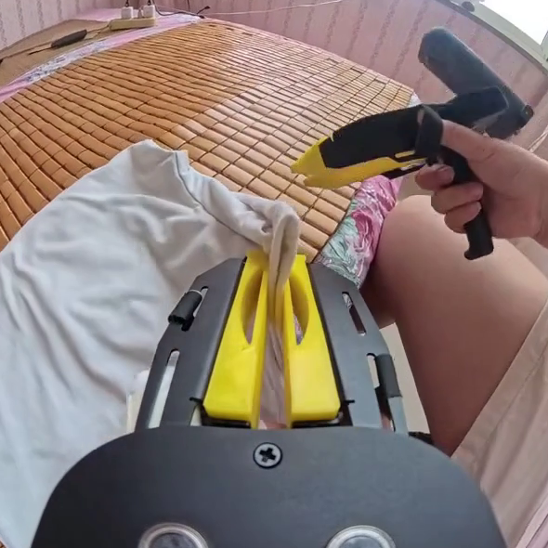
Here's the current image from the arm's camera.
In this image, which is closer: the point at [183, 138] or the point at [213, 325]? the point at [213, 325]
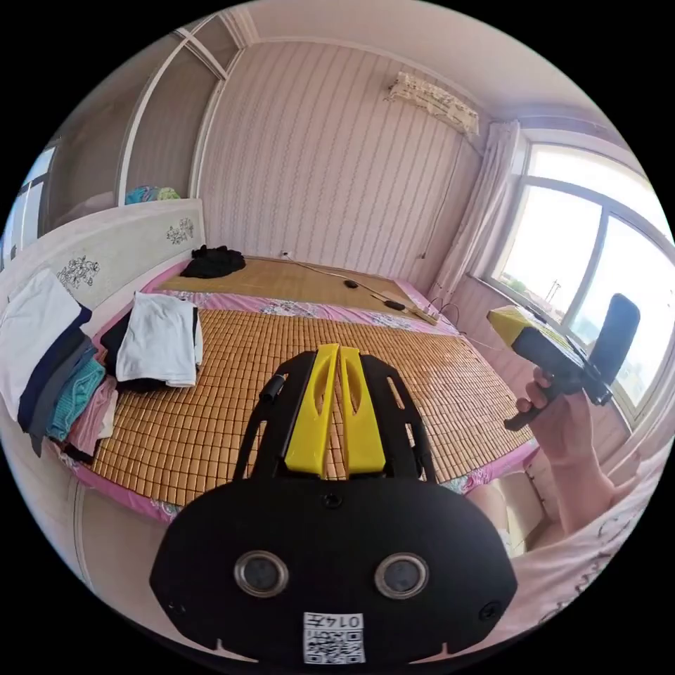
In this image, which is closer: the point at [471, 451] or the point at [313, 235]? the point at [471, 451]
